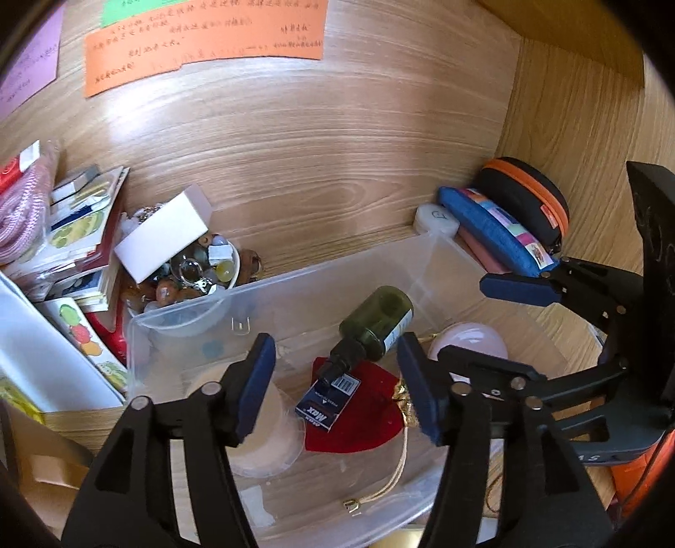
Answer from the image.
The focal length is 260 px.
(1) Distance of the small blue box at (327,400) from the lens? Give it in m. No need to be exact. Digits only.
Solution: 0.16
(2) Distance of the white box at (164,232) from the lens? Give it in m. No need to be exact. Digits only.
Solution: 0.15
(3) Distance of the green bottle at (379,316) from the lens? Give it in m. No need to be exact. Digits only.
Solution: 0.19
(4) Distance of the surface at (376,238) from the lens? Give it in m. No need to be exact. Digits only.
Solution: 0.34
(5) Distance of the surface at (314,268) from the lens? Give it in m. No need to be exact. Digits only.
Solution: 0.17
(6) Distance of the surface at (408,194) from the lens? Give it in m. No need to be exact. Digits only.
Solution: 0.33
